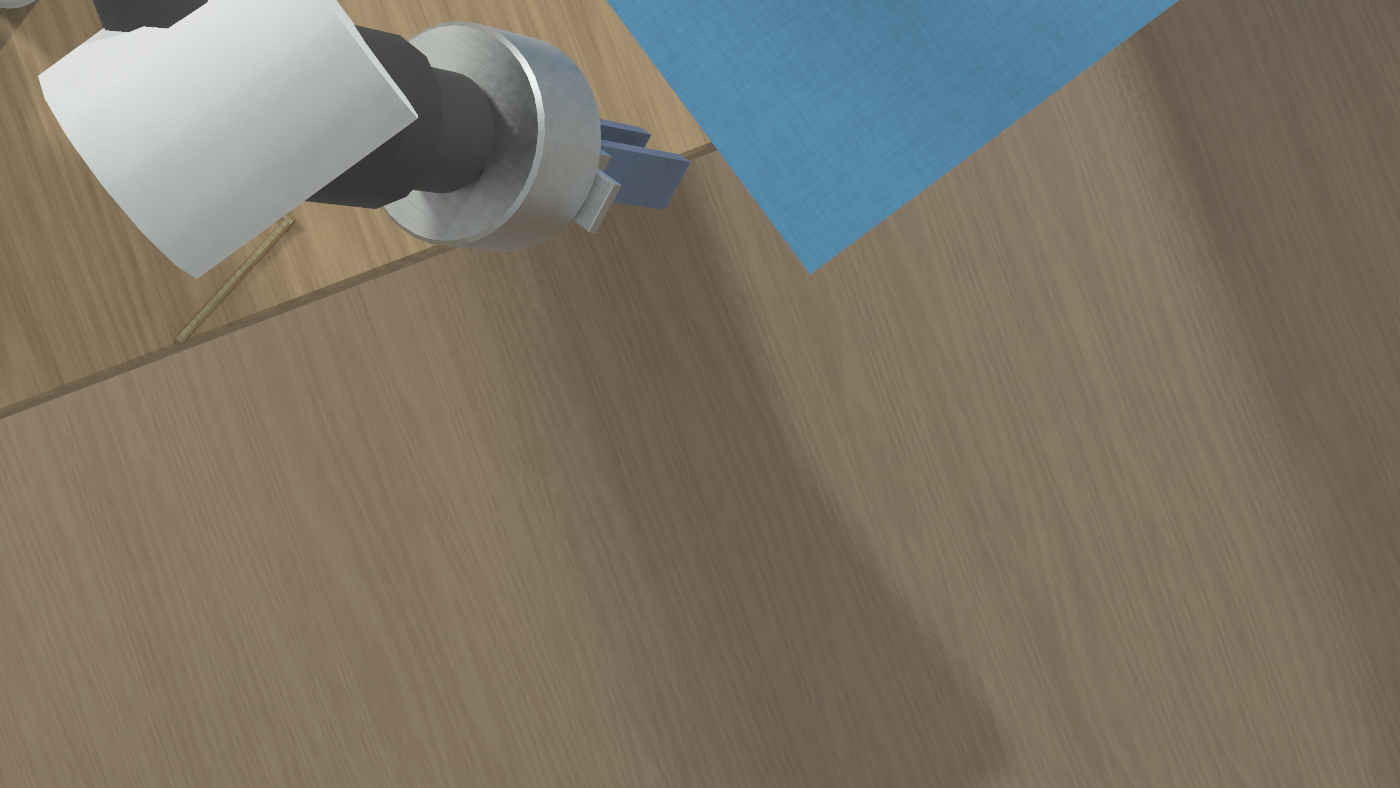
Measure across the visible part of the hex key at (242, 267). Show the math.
Actual size ≈ 8.1 cm
Edge pixels: (176, 339), (291, 216)
Size in the image = √((291 - 176)² + (339 - 216)²) = 168 px
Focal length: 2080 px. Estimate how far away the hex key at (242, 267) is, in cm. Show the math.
Distance from the camera = focal length × actual size / size in the image = 2080 × 8.1 / 168 = 100.3 cm
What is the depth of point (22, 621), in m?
1.737
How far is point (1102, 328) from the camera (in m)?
1.735
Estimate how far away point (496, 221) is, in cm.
74.4
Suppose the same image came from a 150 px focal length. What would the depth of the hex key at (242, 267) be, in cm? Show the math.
Distance from the camera = focal length × actual size / size in the image = 150 × 8.1 / 168 = 7.2 cm
